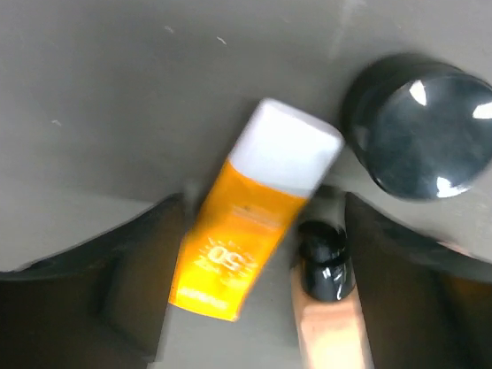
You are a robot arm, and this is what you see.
In the camera's view, which way would the jar need to slide to line up with the bottle @ (326,276): right or left?
(A) right
(B) left
-> B
In top-left-origin pixel coordinates, is the y of the bottle @ (326,276) minus the y of the jar positive or negative?
(A) positive
(B) negative
-> A
Moving leftward in the image from the jar, is the gripper heading toward or away from the bottle @ (326,276)?
(A) toward
(B) away from
-> A
Picture a shutter sliding up over the image from the bottom. Which gets covered first: the tube or the jar?
(A) the tube
(B) the jar
-> A
